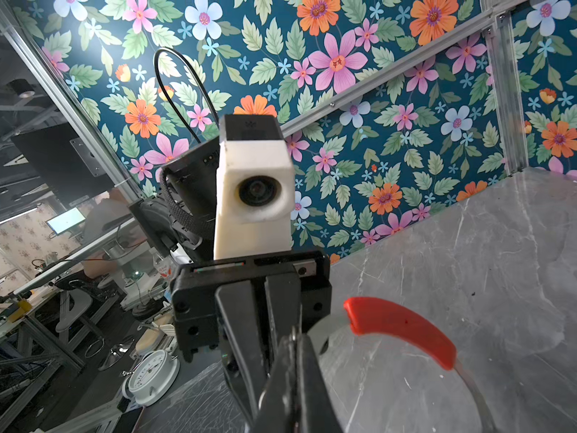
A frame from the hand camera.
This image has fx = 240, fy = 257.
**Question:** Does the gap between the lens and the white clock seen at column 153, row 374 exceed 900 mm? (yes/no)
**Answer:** No

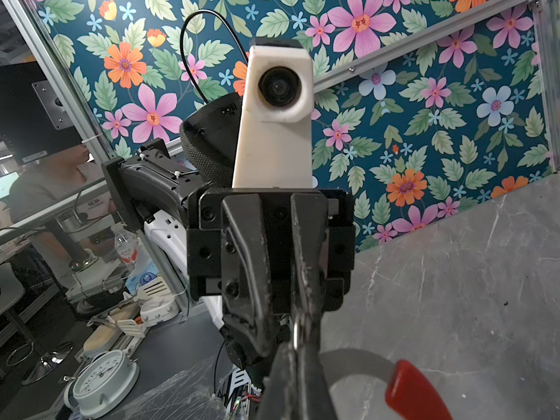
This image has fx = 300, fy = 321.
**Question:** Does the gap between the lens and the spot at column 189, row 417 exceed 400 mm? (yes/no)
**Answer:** Yes

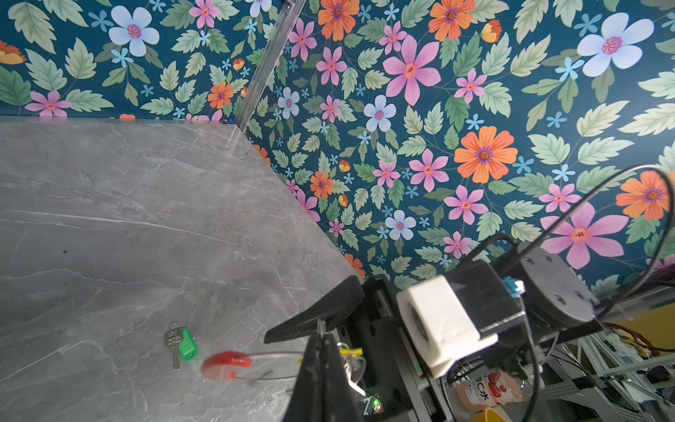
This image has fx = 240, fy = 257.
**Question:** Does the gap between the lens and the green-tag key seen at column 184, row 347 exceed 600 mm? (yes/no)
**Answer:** No

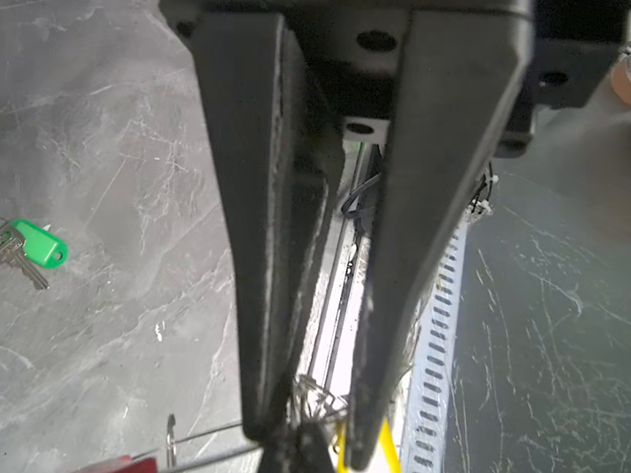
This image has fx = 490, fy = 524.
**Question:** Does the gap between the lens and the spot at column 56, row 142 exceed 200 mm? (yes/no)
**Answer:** Yes

